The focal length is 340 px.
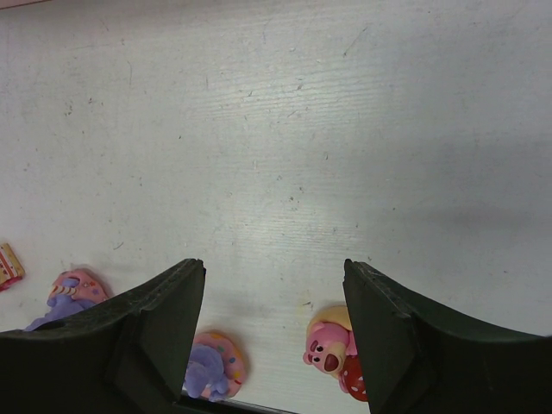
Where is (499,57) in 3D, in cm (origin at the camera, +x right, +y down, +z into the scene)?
(13.4, -8.8, 19.9)

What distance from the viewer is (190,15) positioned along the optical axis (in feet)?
0.808

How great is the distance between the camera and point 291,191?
25.3 cm

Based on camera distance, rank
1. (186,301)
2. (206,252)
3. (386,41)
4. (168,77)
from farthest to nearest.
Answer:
(206,252) → (168,77) → (386,41) → (186,301)

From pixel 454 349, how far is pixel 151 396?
7.9 centimetres

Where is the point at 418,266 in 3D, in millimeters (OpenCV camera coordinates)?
(102, 43, 238)

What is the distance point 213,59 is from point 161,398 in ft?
0.727

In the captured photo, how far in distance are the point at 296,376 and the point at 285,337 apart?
0.037 metres

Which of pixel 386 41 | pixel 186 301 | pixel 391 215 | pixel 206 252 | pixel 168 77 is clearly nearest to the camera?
pixel 186 301

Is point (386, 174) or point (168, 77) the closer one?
point (386, 174)

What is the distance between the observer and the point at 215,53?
0.247 m

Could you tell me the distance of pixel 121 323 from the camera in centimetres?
7.6

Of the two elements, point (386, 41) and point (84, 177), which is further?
point (84, 177)

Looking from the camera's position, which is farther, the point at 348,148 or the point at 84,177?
the point at 84,177

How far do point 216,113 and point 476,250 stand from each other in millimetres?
208

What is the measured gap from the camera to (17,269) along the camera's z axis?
0.350m

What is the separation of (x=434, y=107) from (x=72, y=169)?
0.302 meters

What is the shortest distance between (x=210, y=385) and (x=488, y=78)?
28.9 centimetres

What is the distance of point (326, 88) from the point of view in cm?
23.0

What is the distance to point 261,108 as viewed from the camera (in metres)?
0.246

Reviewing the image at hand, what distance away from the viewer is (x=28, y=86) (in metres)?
0.301

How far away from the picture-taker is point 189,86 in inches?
10.17

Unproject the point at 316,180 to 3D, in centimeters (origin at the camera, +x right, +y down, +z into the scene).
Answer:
(3.1, -1.8, 24.6)
